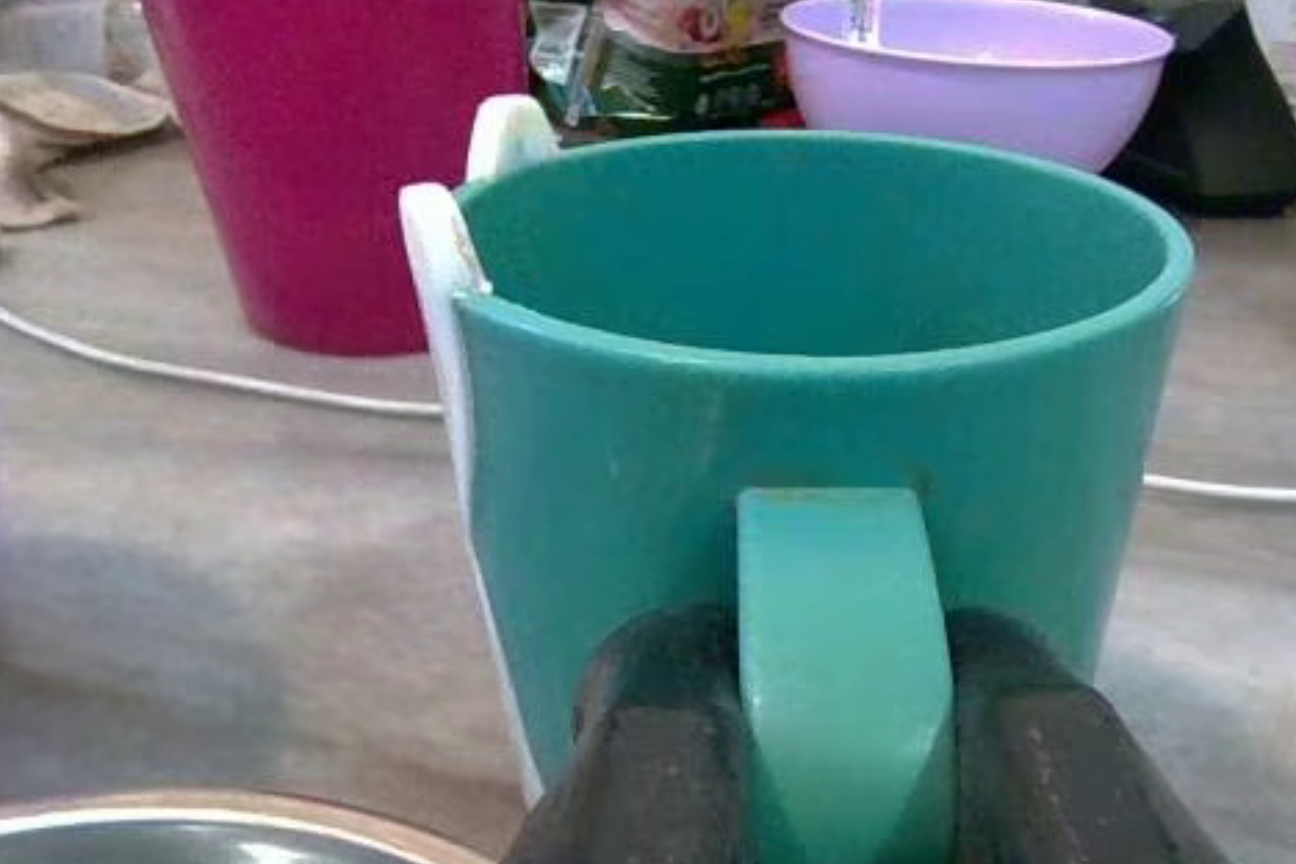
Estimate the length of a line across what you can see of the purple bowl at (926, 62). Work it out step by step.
Physical size ≈ 12.5 cm
Edges: (786, 40), (1150, 98)
Apparent size = √((1150 - 786)² + (98 - 40)²) = 369 px
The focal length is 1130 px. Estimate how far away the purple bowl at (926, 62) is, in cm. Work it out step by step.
Depth = focal length × physical size / apparent size = 1130 × 12.5 / 369 = 38.3 cm
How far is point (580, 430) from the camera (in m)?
0.10
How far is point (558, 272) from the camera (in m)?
0.15
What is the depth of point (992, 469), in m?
0.10
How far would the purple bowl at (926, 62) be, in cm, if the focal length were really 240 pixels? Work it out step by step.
Depth = focal length × physical size / apparent size = 240 × 12.5 / 369 = 8.1 cm
